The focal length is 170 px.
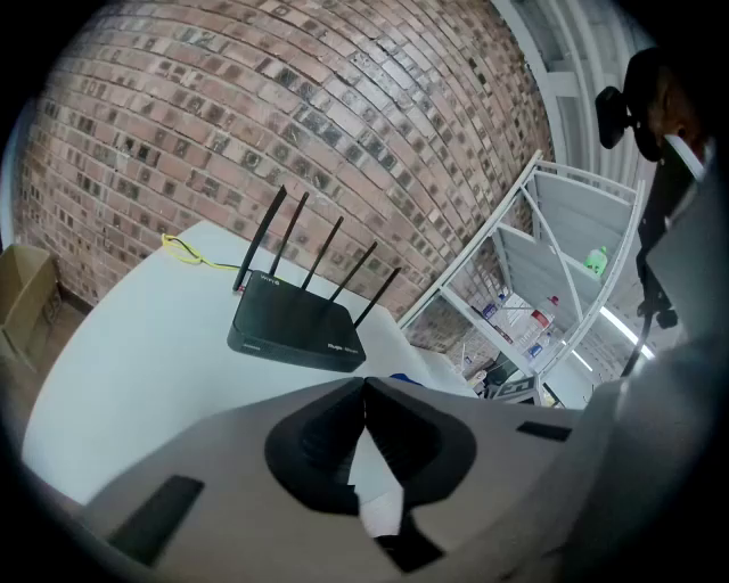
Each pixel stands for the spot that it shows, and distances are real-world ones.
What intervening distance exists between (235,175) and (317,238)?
0.317m

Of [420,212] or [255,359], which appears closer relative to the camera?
[255,359]

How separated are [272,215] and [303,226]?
0.288 meters

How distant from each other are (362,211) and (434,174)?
0.319m

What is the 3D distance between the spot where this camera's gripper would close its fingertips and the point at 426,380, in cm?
53.0

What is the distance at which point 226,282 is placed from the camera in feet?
0.966

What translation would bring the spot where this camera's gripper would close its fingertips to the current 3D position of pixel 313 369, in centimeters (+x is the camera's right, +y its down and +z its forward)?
(-9.7, 9.3, 17.7)

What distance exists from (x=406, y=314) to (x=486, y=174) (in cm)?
80.8

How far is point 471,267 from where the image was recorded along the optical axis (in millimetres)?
929

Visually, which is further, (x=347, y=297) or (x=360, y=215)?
(x=347, y=297)

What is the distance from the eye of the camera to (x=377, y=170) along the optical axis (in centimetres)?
48.9

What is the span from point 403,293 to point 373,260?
0.893 feet

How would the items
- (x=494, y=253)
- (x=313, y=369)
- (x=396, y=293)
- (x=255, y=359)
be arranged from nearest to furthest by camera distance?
1. (x=255, y=359)
2. (x=313, y=369)
3. (x=396, y=293)
4. (x=494, y=253)

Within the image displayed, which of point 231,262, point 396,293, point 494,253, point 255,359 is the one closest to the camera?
point 255,359

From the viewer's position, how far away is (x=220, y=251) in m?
0.348

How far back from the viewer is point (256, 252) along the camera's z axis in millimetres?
465

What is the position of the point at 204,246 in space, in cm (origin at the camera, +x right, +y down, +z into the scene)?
(-37.7, -10.0, 31.6)

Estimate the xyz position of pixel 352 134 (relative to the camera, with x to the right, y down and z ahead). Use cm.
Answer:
(-3.0, -45.5, 40.6)

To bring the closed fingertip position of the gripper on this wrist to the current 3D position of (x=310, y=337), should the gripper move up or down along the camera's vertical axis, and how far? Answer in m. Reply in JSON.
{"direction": "down", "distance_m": 0.032}

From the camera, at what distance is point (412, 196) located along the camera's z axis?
0.577 metres

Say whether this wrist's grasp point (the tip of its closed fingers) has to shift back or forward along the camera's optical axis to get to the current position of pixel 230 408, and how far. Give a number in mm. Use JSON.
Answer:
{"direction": "forward", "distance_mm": 40}

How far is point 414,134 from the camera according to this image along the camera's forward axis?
1.471 ft

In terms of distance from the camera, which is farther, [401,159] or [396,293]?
[396,293]

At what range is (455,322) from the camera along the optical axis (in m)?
1.253

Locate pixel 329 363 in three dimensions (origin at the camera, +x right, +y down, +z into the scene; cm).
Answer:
(-6.0, 13.7, 29.4)

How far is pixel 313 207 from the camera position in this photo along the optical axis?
49.6 centimetres

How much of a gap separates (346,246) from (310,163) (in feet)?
0.972
